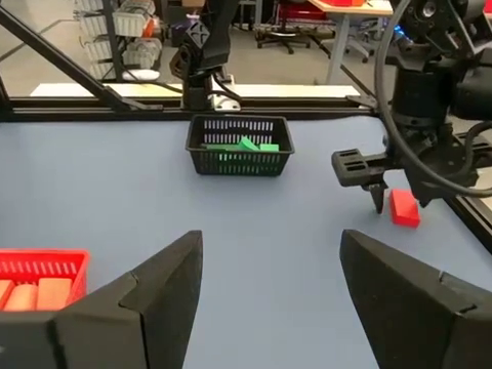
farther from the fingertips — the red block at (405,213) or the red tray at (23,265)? the red block
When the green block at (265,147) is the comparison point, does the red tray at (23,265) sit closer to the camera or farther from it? closer
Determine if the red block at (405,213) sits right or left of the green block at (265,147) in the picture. right
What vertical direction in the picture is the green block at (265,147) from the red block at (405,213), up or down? up
